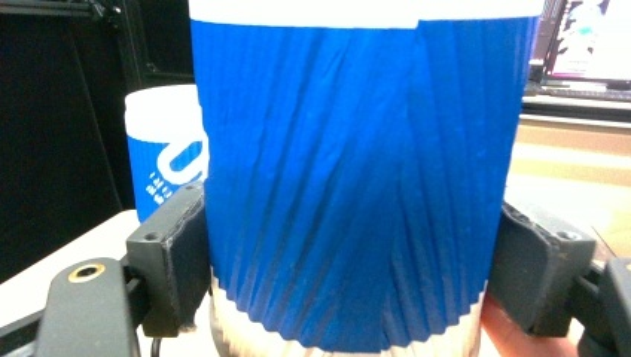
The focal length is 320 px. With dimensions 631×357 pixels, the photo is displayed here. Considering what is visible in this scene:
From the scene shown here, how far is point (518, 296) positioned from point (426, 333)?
1.00 inches

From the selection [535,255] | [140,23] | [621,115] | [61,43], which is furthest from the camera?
[140,23]

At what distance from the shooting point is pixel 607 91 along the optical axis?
1387mm

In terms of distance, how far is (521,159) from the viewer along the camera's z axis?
1.37 meters

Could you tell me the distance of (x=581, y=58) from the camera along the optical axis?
1.43 meters

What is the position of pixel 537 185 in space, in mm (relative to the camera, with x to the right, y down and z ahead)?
(965, 31, 1388)

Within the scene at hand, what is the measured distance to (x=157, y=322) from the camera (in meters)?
0.07

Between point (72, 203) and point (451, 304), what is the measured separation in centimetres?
142.7

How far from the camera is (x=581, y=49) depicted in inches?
56.03

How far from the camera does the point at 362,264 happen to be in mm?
54

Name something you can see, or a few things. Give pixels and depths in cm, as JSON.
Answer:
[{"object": "blue cup", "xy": [357, 185], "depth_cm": 4.9}]

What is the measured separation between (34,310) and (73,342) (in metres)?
0.52

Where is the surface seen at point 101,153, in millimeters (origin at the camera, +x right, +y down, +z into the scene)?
(-809, -92, 1224)

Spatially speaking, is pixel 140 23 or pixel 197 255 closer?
pixel 197 255

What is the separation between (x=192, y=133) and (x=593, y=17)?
1.86 metres

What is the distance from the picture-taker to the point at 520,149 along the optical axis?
1.36 metres

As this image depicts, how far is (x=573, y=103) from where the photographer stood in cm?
92.4

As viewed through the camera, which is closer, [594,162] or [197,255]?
[197,255]
